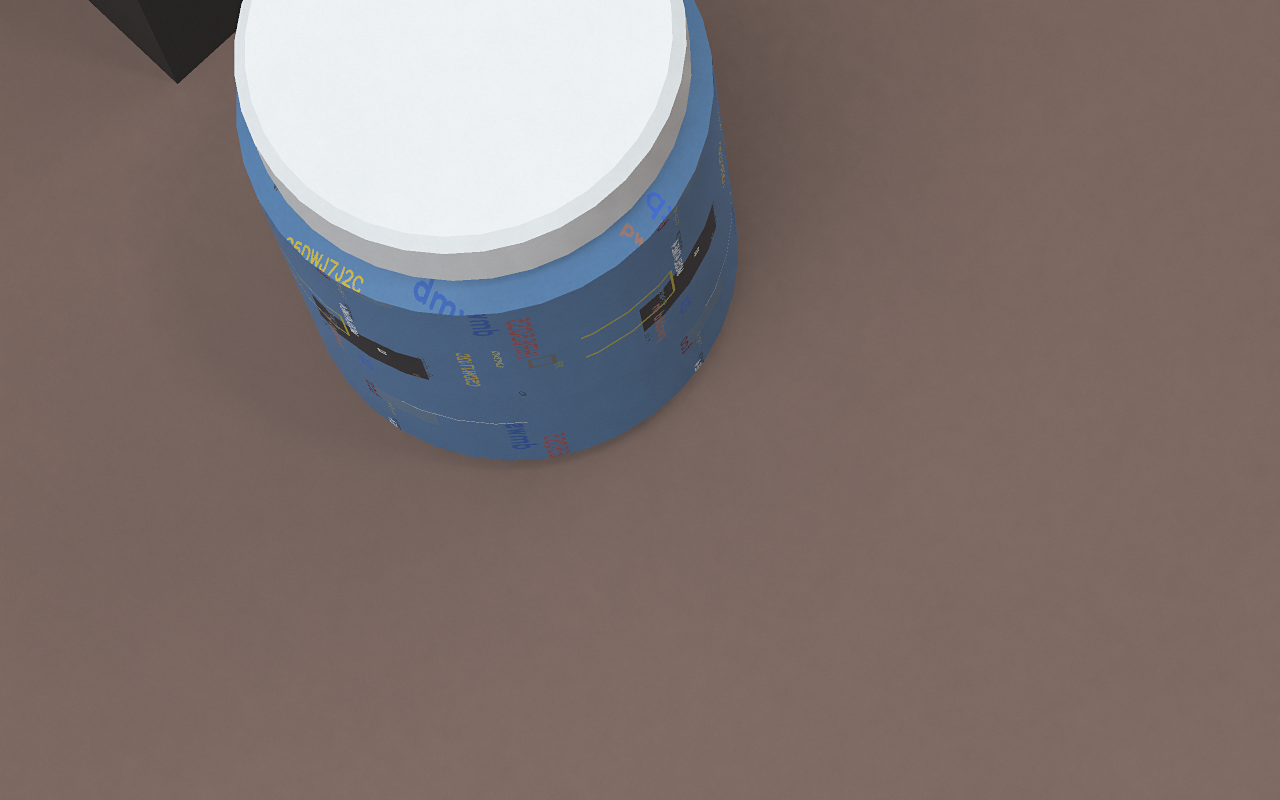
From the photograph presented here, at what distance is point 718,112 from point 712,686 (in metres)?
0.100

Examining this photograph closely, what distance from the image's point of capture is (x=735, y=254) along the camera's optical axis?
0.637m

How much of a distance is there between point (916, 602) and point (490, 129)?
0.124 meters

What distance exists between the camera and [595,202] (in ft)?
1.813

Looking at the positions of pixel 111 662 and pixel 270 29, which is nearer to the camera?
pixel 270 29

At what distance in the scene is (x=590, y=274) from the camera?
56.8 centimetres

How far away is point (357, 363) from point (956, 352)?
106 mm

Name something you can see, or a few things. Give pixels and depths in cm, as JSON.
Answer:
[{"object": "jar", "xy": [496, 206], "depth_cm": 55.2}]

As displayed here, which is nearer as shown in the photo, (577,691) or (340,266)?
(340,266)

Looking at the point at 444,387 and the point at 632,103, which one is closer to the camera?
the point at 632,103

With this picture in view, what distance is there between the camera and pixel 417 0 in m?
0.565

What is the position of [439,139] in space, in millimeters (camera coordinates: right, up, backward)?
(-30, 40, -556)

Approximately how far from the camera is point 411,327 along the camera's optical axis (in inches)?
22.72

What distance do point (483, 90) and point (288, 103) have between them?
30mm

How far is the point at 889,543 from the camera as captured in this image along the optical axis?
62.9 cm

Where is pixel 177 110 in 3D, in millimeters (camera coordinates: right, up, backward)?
(-84, 53, -668)

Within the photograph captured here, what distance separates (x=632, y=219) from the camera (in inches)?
22.36

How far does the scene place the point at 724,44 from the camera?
66.4 cm
